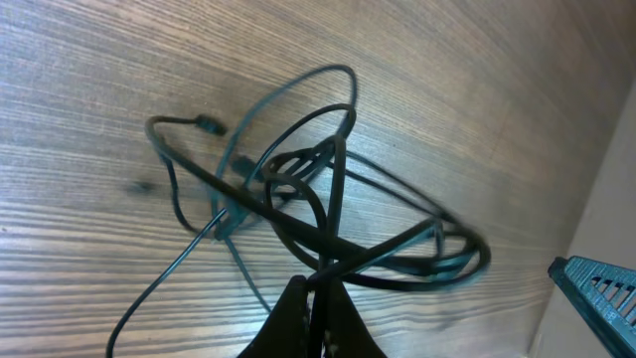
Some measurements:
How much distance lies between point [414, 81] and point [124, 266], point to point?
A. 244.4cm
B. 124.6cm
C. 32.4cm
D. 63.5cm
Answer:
C
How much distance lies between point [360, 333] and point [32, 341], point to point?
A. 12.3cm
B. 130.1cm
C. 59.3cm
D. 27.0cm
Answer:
D
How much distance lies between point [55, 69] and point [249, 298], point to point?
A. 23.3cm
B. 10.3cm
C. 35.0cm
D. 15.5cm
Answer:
A
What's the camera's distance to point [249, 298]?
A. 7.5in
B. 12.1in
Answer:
B
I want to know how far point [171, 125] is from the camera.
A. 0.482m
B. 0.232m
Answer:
B
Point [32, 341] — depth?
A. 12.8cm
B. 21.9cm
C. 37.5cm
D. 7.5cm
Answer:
B
